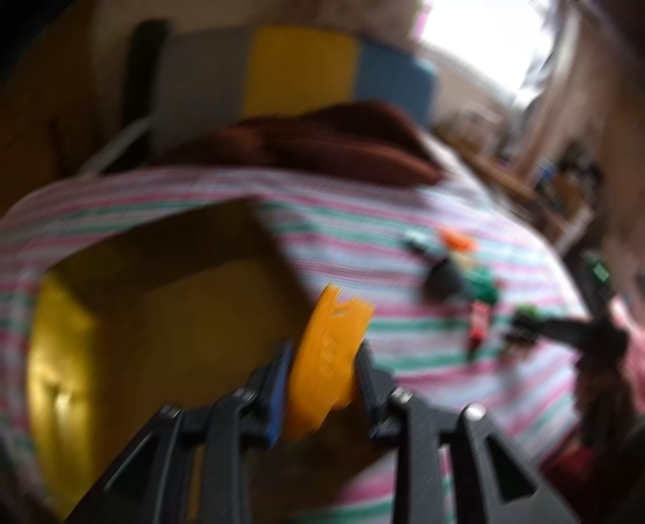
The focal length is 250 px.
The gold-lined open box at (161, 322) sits 20.6 cm from the camera.
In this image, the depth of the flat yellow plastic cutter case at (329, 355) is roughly 10.4 cm.
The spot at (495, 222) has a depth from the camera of 50.8 cm.
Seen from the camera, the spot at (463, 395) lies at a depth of 22.0 cm.
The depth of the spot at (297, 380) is 9.6 cm.
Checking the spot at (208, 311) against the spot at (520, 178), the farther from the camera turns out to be the spot at (520, 178).
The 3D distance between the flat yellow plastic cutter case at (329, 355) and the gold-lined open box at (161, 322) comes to 19.1 cm.
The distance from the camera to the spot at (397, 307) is 27.8 cm.
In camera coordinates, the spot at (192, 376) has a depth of 18.5 cm.
